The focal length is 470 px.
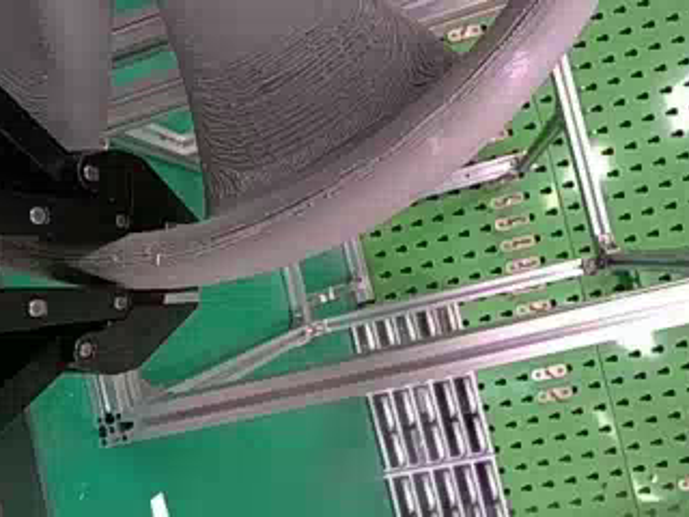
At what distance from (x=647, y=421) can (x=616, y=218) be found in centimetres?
45.6

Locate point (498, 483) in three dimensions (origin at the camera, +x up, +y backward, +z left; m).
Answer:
(-0.444, -0.884, -0.303)

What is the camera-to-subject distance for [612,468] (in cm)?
98.1

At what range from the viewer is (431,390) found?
36.14 inches

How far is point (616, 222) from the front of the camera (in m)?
0.981

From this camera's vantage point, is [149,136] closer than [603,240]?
Yes

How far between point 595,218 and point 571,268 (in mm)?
71

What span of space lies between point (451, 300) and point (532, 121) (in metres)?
0.621

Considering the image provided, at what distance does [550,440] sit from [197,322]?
914 mm

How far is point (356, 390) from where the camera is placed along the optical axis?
0.851ft

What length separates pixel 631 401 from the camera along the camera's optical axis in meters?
0.973

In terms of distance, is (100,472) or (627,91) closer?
(100,472)

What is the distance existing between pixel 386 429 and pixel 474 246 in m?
0.447

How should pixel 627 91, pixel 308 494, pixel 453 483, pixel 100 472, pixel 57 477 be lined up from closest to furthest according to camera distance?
1. pixel 57 477
2. pixel 100 472
3. pixel 308 494
4. pixel 453 483
5. pixel 627 91

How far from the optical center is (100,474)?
0.287m

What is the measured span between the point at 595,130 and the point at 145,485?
1061mm

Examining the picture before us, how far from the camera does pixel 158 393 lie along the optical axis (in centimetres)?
32.1

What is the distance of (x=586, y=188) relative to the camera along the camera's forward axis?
57.9 cm

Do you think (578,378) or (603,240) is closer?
(603,240)

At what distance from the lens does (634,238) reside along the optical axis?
972 mm

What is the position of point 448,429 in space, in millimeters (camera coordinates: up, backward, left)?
(-342, -910, -210)

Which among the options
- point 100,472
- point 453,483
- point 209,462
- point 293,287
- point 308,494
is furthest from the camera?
point 453,483

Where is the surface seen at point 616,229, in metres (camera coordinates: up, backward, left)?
(0.065, -0.981, -0.605)
